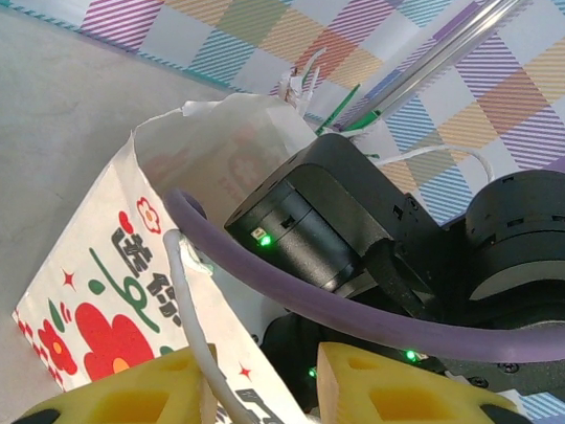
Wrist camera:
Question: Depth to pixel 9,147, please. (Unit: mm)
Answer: Around 405 millimeters.

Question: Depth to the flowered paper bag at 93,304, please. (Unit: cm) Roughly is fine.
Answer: Around 23 centimeters.

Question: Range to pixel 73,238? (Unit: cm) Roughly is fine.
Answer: Around 22 centimeters.

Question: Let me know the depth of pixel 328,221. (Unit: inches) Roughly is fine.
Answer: Around 7 inches.

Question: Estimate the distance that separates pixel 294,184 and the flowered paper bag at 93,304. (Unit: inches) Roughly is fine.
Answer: Around 5 inches.

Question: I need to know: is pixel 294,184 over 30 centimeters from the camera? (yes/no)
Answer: No.

